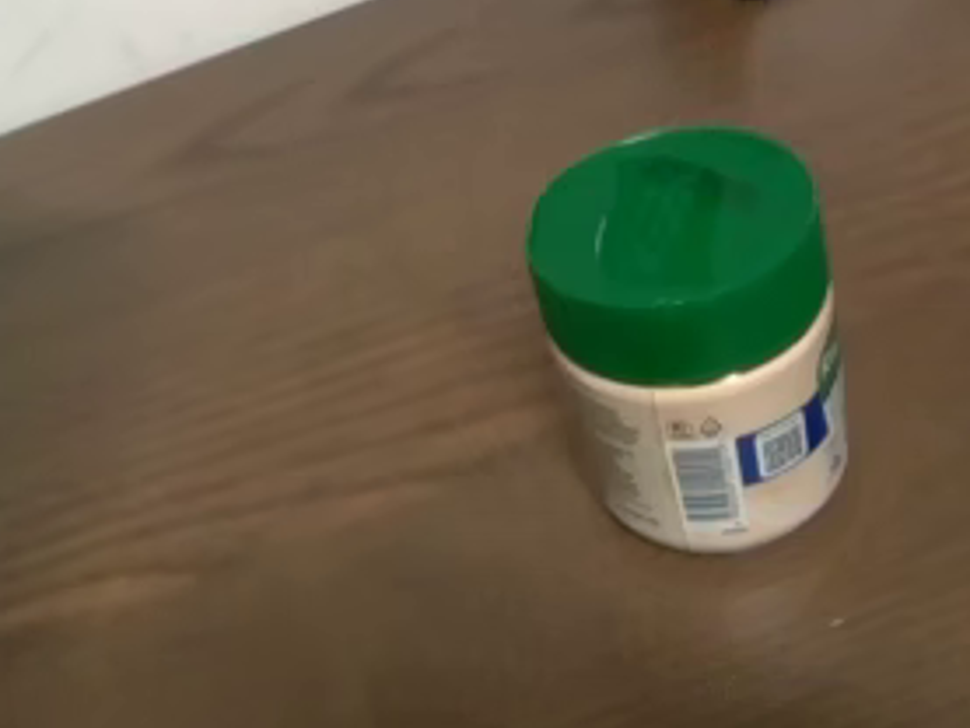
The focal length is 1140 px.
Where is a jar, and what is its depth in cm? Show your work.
Position in the image: (677, 243)
Edges: (654, 135), (737, 547)
Size in pixels = sqrt((737 - 654)**2 + (547 - 135)**2) = 420 px
True size ~ 10.0 cm
Distance from the camera = focal length * true size / size in pixels = 1140 * 10.0 / 420 = 27.1 cm
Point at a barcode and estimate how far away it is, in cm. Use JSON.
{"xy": [702, 460], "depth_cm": 25.6}
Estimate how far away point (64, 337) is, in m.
0.43
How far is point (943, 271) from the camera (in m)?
0.34
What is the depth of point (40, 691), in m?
0.30
